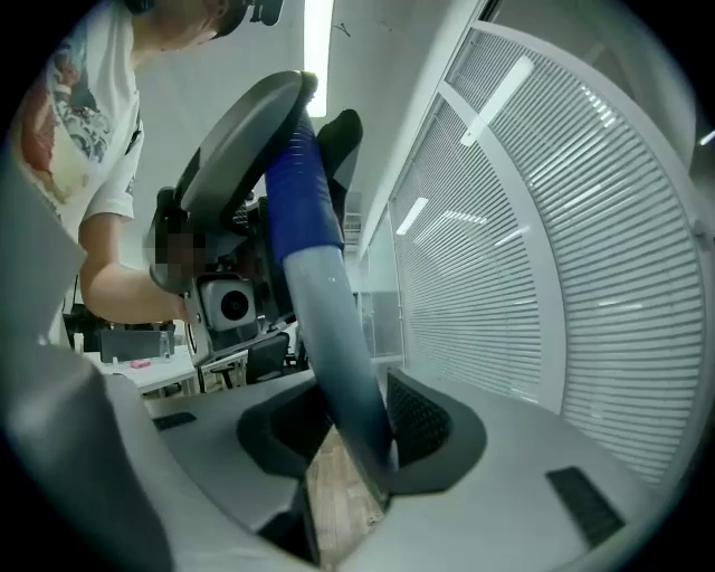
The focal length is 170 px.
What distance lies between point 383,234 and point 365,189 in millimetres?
1480

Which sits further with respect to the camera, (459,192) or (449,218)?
(449,218)

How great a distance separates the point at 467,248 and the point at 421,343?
79.4 centimetres

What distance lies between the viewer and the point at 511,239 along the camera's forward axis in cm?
49.9

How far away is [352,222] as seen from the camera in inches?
149.03

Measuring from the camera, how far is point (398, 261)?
166.8cm

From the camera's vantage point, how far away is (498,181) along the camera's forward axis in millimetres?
501

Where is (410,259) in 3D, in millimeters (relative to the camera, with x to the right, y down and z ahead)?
(426, -233, 1401)

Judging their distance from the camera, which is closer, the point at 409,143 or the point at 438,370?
the point at 438,370

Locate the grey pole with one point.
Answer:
(336, 335)

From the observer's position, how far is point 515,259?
1.606 ft

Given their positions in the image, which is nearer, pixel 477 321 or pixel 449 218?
pixel 477 321

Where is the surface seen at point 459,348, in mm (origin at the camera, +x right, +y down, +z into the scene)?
(537, 333, 810)

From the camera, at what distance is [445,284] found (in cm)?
94.6

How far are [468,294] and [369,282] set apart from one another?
7.770 feet

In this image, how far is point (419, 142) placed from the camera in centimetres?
103.6

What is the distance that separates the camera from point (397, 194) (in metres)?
1.603

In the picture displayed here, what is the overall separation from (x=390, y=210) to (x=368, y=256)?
1338 mm
